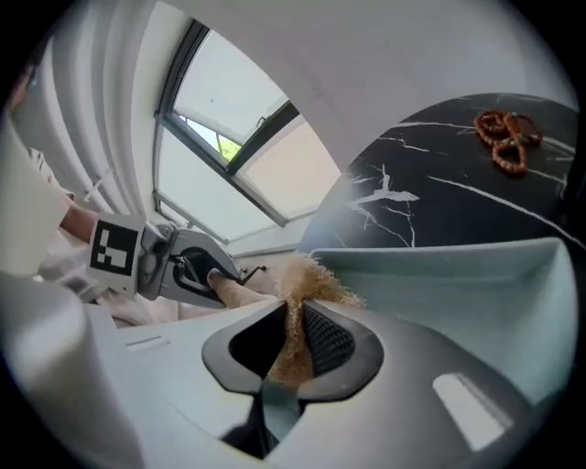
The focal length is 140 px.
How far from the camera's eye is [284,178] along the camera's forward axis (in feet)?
3.78

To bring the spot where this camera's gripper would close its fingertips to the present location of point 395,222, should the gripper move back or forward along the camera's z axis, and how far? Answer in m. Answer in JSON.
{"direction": "forward", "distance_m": 0.021}

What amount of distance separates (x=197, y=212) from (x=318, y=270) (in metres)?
2.57

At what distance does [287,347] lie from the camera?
0.10 m

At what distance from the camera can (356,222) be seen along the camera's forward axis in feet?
0.54

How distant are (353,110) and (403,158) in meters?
0.40

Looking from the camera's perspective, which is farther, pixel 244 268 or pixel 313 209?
pixel 244 268

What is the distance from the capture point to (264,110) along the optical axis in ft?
2.80

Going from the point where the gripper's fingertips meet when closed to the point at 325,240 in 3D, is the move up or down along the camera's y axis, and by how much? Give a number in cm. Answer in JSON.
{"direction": "up", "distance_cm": 4.4}

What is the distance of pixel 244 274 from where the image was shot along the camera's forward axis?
1.71 meters

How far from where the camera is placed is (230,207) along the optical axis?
1.66 meters

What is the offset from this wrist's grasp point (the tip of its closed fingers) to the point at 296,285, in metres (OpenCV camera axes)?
(0.009, -0.010, 0.004)

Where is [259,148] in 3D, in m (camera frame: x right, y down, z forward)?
(-0.257, -0.626, 0.920)

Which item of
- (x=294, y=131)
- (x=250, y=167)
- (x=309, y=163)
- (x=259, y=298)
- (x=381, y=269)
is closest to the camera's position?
(x=381, y=269)

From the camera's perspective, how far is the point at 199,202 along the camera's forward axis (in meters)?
1.77

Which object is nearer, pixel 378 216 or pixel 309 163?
pixel 378 216

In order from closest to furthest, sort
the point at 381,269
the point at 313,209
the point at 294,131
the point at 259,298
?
1. the point at 381,269
2. the point at 259,298
3. the point at 294,131
4. the point at 313,209

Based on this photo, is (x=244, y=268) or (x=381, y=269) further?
(x=244, y=268)

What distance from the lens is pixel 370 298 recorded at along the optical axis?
0.10m

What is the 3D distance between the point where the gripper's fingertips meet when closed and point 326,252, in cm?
5.4

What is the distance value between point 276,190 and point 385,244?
4.195ft

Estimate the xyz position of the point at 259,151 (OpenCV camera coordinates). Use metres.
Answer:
(-0.268, -0.632, 0.965)

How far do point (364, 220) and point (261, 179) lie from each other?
1242 mm

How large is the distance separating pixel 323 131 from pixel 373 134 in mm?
195

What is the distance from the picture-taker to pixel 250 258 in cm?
182.4

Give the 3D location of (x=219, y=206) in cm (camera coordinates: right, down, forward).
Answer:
(-100.0, -35.8, 170.4)

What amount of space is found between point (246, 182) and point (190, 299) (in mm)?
1303
